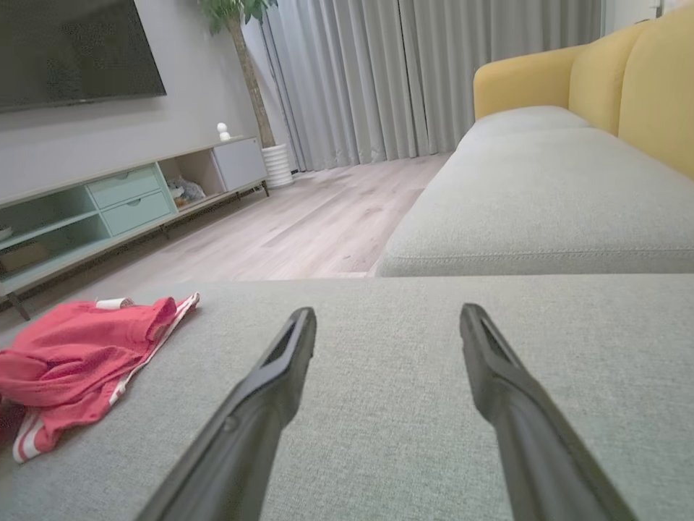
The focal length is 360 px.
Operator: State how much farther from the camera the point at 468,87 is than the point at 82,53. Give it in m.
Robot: 1.12 m
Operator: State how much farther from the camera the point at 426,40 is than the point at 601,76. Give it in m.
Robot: 1.87 m
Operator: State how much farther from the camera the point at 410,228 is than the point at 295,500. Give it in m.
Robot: 0.46 m
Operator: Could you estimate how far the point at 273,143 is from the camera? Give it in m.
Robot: 3.49 m
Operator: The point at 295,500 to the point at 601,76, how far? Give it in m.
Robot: 1.81 m
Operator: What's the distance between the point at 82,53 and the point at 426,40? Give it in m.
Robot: 2.56 m
